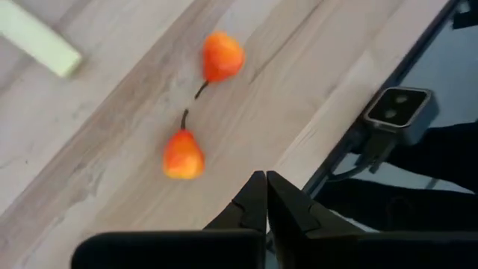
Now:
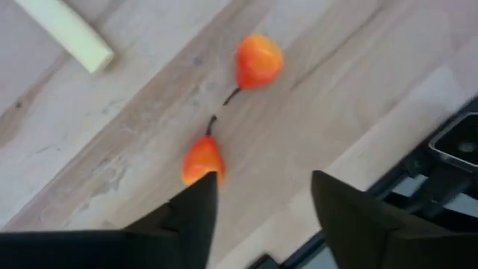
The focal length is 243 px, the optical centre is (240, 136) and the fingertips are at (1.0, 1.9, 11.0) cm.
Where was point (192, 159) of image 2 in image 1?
[172, 151]
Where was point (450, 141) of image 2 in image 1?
[378, 111]
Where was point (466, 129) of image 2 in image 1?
[387, 101]
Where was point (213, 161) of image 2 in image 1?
[193, 151]
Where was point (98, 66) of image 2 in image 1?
[68, 68]
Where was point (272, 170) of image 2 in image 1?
[243, 155]
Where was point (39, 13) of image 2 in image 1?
out of view
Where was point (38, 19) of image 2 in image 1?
out of view
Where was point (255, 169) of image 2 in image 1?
[229, 156]
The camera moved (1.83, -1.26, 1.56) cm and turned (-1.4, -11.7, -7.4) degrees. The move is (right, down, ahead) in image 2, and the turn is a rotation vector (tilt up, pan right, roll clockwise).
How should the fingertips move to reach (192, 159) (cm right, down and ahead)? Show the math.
In image 1: (172, 151)
Lens distortion: small
Corrected for the turn = (172, 151) rotated by (1.4, 11.7, 7.4) degrees = (222, 139)
Parallax in x = 222 - 192 = 30 px
Pixels from centre = 222 - 240 = -18 px
Depth = (focal length * move right - pixels from centre * move ahead) / parallax = (243 * 1.83 - (-18) * 1.56) / 30 = (444.69 - (-28.08)) / 30 = 472.77 / 30 = 15.8 cm
Right of the camera = (x - centre x) * depth / focal length = (192 - 240) * 15.8 / 243 = -3.1 cm
Down from the camera = (y - centre y) * depth / focal length = (159 - 136) * 15.8 / 243 = 1.5 cm
From the fingertips = (right, down, depth) - fingertips = (-3.1, 1.5, 15.8) - (1.0, 1.9, 11.0) = (-4.1, -0.4, 4.8) cm
Is that point where the fingertips would close? no
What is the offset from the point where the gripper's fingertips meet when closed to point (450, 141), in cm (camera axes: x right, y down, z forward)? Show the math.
In image 1: (378, 111)
Lens distortion: small
Corrected for the turn = (378, 111) rotated by (1.4, 11.7, 7.4) degrees = (457, 125)
Parallax in y = 125 - 141 = -16 px
Pixels from centre = 125 - 136 = -11 px
Depth = (focal length * move down - pixels from centre * move ahead) / parallax = (243 * (-1.26) - (-11) * 1.56) / (-16) = (-306.18 - (-17.16)) / (-16) = -289.02 / (-16) = 18.1 cm
Right of the camera ~ 15.9 cm
Down from the camera ~ 0.4 cm
From the fingertips = (right, down, depth) - fingertips = (15.9, 0.4, 18.1) - (1.0, 1.9, 11.0) = (14.9, -1.5, 7.1) cm
Is that point where the fingertips would close? no
